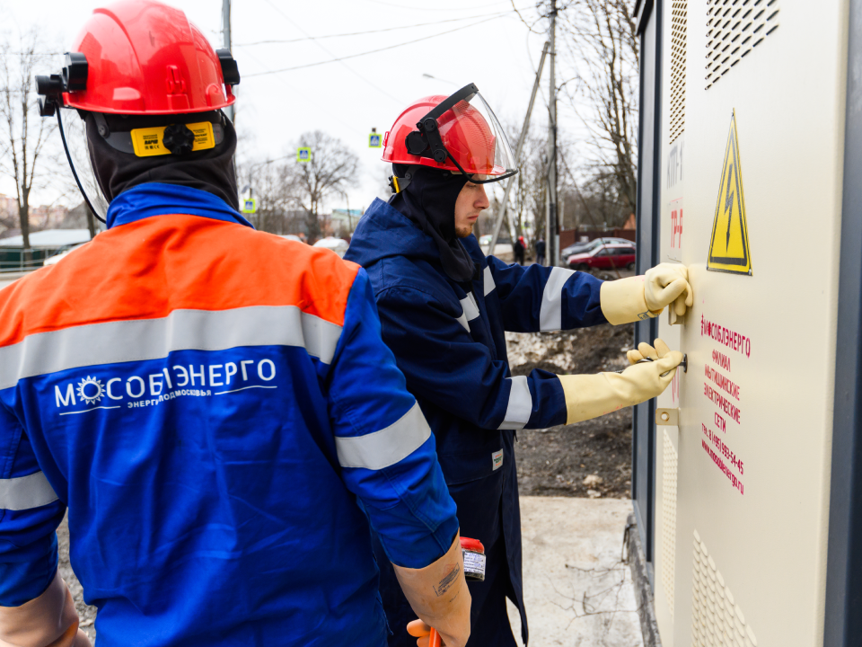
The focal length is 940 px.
Tell me how wide the red safety helmet at (451, 137) is. (in m) Digits only. 0.19
Measure the straight-line distance from the red safety helmet at (451, 137) to the yellow rubber glove at (620, 384). (in m) Digits only. 0.68
The mosoblenergo logo at (163, 385): how long, in m? Digits only. 0.33
distance from camera to the yellow rubber glove at (620, 384), in m? Digits only. 2.04
Measure longest side of the red safety helmet at (451, 137). (in m) Digits only. 0.28
Distance of the clear face shield at (81, 160) from the lens, in m? Digits only. 1.60
